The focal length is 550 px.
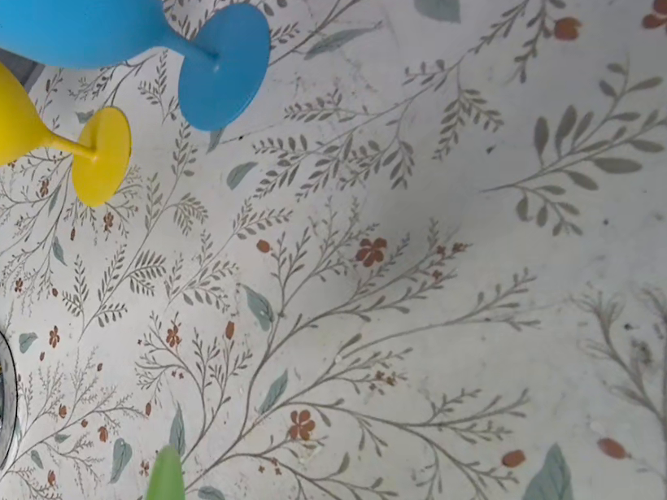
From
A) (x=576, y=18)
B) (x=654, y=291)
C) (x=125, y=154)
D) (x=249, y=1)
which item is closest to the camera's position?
(x=654, y=291)

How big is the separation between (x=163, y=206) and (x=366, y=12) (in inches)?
6.37

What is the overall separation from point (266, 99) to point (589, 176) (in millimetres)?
167

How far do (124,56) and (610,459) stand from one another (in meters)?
0.267

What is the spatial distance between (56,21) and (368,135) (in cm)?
16.1

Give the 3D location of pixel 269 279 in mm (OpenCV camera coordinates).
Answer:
(-37, 15, 319)

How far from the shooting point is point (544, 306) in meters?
0.256

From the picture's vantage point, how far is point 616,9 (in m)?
0.266

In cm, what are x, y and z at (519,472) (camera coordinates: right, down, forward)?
(6.8, 8.3, 24.7)

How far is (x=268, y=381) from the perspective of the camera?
308mm

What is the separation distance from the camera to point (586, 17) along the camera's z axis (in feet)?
0.886

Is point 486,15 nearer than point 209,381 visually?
Yes

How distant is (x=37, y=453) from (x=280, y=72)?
337 millimetres

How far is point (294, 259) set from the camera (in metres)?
0.315

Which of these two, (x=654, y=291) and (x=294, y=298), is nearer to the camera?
(x=654, y=291)

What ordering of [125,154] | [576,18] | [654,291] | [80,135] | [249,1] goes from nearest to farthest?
[654,291], [576,18], [249,1], [125,154], [80,135]

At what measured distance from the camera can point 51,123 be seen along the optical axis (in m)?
0.465

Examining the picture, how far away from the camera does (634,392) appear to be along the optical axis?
23.8 cm

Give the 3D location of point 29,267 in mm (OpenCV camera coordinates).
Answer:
(-272, 11, 450)

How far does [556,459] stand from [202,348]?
184 millimetres

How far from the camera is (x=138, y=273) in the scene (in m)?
0.374

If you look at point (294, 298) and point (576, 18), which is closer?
point (576, 18)

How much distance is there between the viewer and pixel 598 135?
0.852 ft
